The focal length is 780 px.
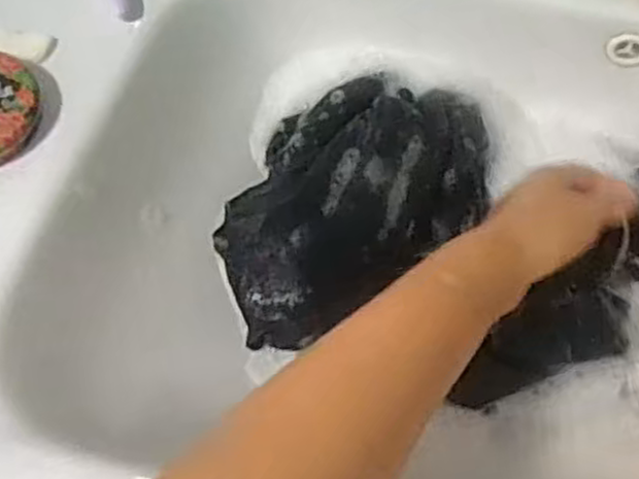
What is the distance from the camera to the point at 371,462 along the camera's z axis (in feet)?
0.946

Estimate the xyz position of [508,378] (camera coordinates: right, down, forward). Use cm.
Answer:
(10.7, 7.9, 43.7)

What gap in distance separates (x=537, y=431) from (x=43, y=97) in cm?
32.1

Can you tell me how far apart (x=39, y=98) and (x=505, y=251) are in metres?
0.252

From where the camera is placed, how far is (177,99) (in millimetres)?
472

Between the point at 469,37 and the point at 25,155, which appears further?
the point at 469,37

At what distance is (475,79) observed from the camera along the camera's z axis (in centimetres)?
50.6

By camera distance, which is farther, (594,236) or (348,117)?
(348,117)

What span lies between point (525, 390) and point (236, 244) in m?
0.181

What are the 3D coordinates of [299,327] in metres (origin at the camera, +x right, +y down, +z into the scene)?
(-0.009, 0.046, 0.430)

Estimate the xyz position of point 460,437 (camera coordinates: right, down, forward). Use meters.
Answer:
(0.077, 0.107, 0.427)

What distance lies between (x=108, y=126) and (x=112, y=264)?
0.241 feet

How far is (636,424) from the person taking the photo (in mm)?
436

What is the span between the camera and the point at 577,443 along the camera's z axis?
0.433 meters

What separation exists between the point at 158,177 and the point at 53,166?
2.07 inches

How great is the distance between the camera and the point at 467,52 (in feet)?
1.631

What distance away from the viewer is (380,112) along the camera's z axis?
473 millimetres

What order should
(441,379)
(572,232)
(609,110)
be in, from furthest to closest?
(609,110) > (572,232) > (441,379)

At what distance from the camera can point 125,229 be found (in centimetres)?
43.5

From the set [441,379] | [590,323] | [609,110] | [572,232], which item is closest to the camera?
[441,379]

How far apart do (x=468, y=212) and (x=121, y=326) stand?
209mm

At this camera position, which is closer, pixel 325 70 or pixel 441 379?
pixel 441 379

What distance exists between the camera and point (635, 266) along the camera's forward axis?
46.8cm
